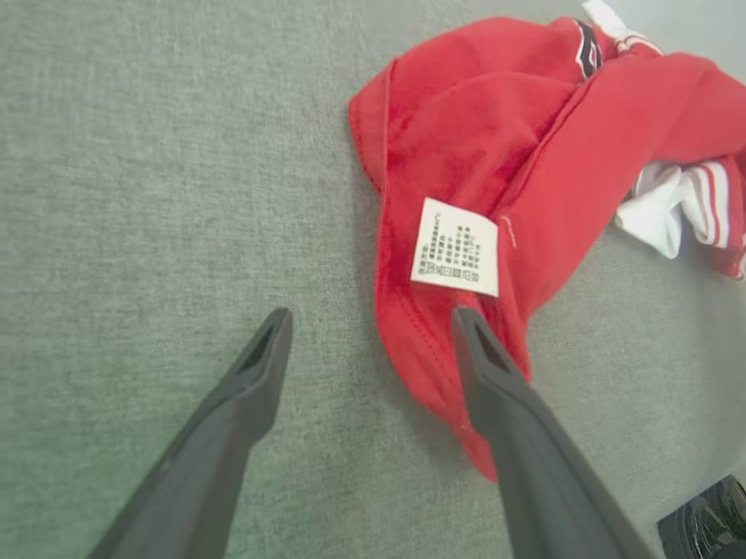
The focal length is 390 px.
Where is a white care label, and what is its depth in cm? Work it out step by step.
Pixel: (454, 253)
Endpoints: (453, 286), (467, 211)
Span in pixels = √((467 − 453)² + (286 − 211)²) = 76 px
True span ≈ 2.6 cm
Distance = focal length × true span ÷ span in pixels = 390 × 2.6 ÷ 76 = 13.3 cm
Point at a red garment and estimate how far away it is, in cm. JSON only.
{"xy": [513, 122], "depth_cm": 14.7}
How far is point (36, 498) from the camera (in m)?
0.08
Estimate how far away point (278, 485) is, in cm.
11.0
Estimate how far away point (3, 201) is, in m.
0.09
